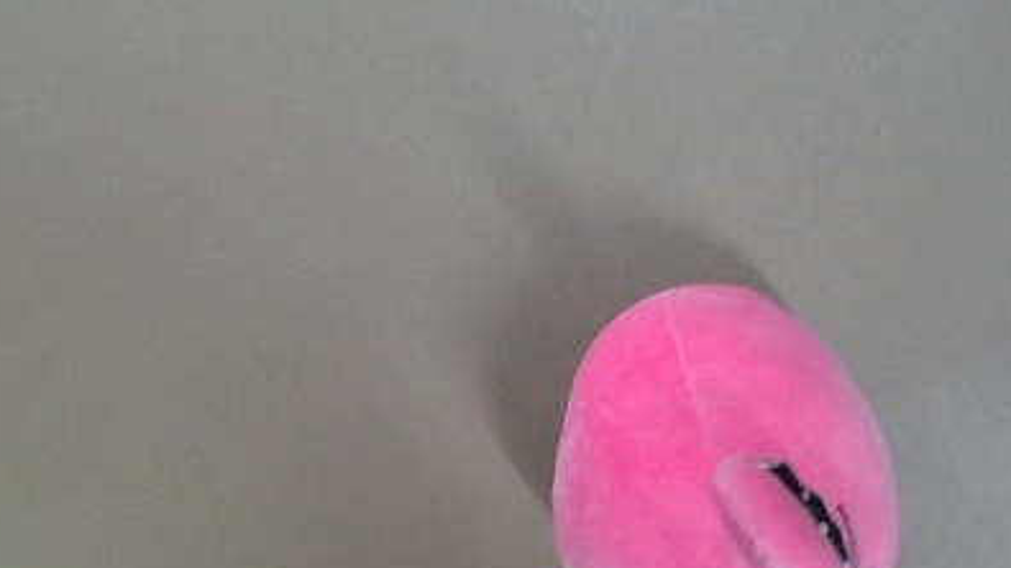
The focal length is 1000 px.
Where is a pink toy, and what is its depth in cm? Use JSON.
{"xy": [728, 525], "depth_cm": 34.4}
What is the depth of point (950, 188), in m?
0.445
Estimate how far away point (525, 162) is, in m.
0.473
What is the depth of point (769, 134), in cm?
45.1
